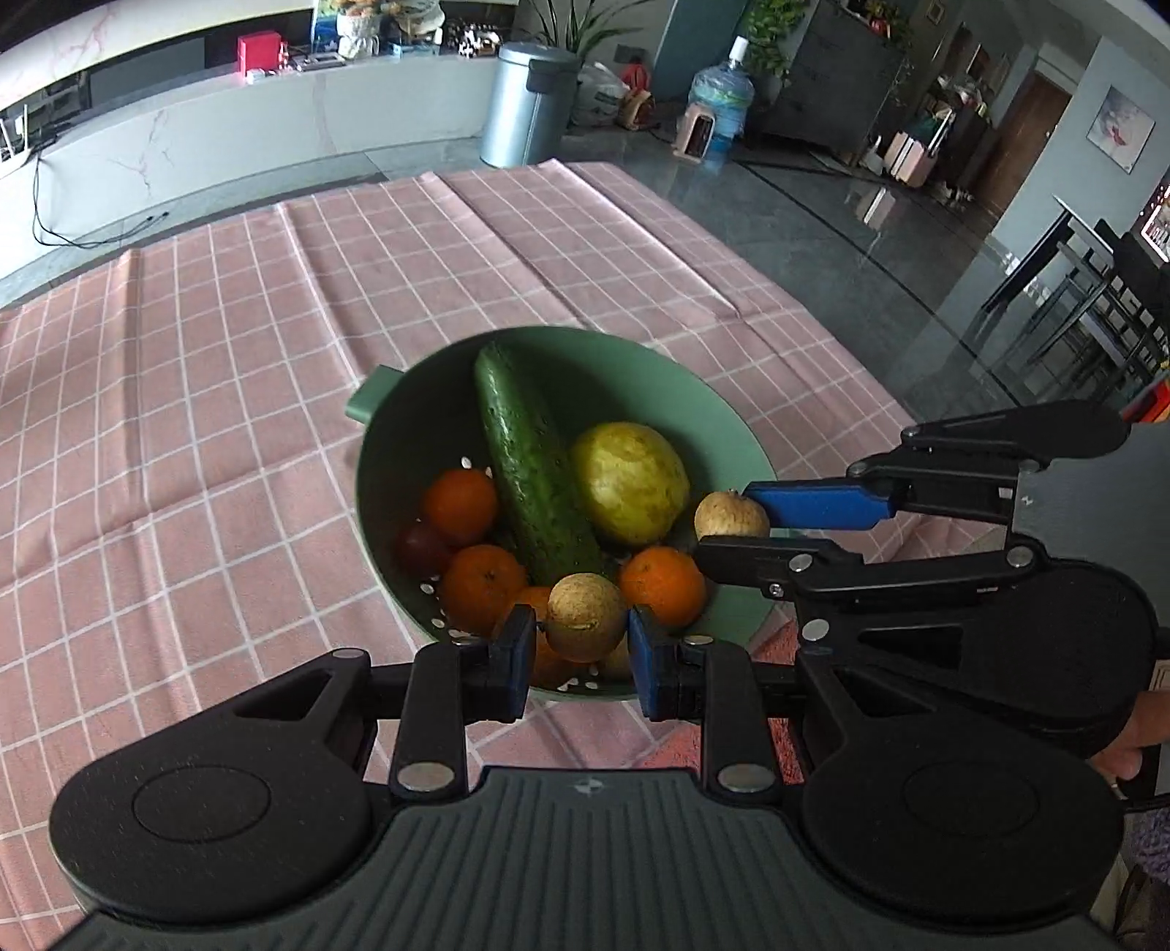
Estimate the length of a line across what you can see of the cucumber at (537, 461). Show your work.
Physical span ~ 3.6 cm
Endpoints: (494, 476), (566, 451)
Span in pixels = sqrt((566 - 494)**2 + (476 - 451)**2) = 76 px
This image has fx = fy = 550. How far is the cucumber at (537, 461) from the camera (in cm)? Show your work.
Distance from the camera = focal length * physical span / span in pixels = 550 * 3.6 / 76 = 26.1 cm
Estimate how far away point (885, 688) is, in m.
0.076
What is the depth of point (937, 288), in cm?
194.2
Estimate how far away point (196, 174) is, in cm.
105.4
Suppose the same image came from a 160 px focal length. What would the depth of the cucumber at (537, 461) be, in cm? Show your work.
Distance from the camera = focal length * physical span / span in pixels = 160 * 3.6 / 76 = 7.6 cm
